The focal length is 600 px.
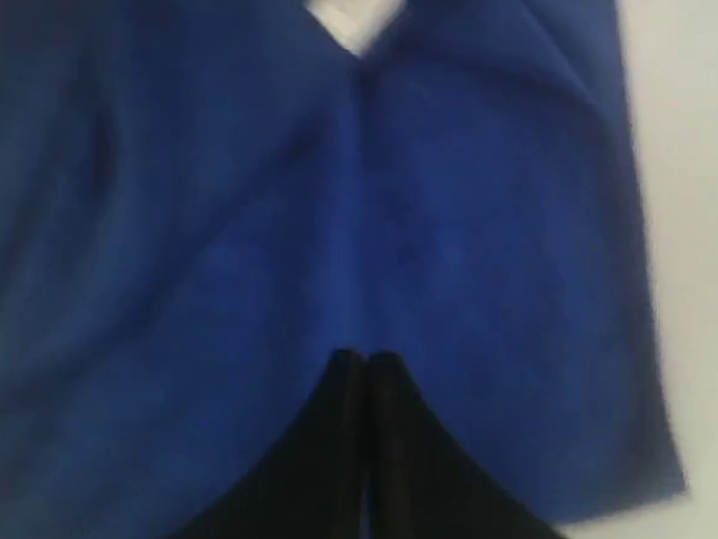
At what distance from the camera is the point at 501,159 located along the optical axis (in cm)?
23.6

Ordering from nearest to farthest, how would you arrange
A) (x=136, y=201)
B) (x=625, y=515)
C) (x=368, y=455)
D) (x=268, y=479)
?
1. (x=268, y=479)
2. (x=368, y=455)
3. (x=136, y=201)
4. (x=625, y=515)

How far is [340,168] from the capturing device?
0.229 m

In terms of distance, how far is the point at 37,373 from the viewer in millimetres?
207

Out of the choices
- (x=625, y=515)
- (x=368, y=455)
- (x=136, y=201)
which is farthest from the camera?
(x=625, y=515)

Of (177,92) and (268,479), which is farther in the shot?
(177,92)

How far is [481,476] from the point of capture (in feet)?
0.255

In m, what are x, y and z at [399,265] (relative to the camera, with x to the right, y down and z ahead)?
(0.016, -0.001, 0.233)

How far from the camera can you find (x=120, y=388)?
0.703ft

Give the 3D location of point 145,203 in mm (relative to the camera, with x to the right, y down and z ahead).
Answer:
(-75, -23, 214)

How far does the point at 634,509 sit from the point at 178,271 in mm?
208

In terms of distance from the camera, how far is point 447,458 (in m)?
0.081

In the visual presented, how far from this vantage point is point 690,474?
260mm

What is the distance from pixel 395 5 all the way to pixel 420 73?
0.027 metres

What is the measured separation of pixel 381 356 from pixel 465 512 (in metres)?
0.048

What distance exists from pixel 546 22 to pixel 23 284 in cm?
21.4

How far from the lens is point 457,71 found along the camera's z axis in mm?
231

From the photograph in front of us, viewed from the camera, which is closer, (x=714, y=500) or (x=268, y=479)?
(x=268, y=479)

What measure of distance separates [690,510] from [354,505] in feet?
0.803

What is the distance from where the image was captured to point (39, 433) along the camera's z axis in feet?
0.687

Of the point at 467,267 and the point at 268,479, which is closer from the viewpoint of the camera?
the point at 268,479

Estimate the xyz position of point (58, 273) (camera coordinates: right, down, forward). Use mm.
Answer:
(-104, 1, 211)

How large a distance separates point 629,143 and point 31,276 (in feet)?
0.753
